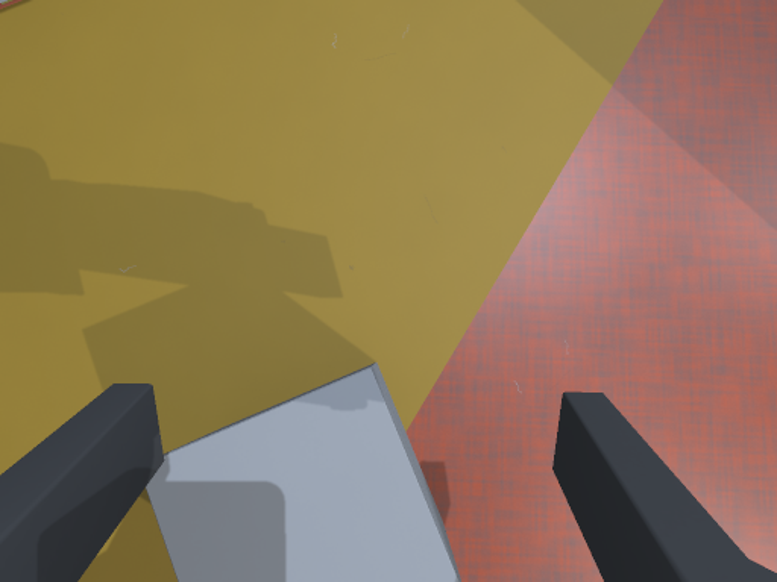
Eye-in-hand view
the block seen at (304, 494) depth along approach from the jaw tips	0.9 centimetres
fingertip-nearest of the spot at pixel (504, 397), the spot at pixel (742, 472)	the spot at pixel (504, 397)
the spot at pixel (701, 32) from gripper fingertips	21.4 centimetres
